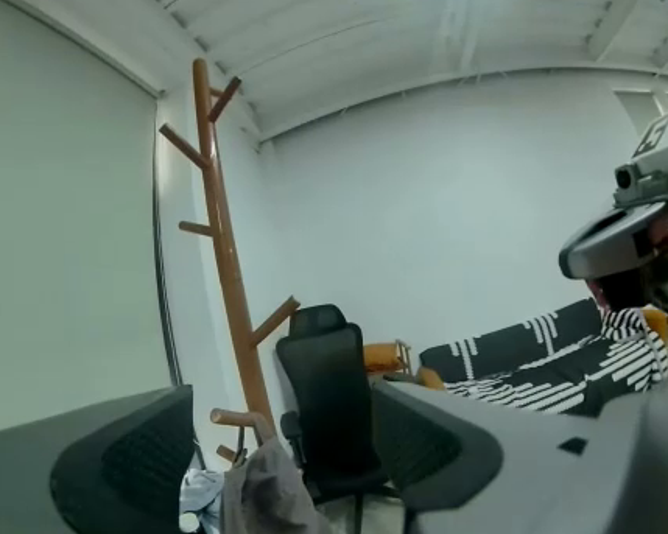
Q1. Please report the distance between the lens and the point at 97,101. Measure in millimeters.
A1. 651 millimeters

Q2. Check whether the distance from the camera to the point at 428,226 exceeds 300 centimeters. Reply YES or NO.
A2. NO

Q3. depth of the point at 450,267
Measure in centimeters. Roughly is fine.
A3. 188 centimeters

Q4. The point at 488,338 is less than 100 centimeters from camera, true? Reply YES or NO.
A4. NO

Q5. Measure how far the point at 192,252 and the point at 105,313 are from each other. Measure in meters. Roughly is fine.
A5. 0.45 meters

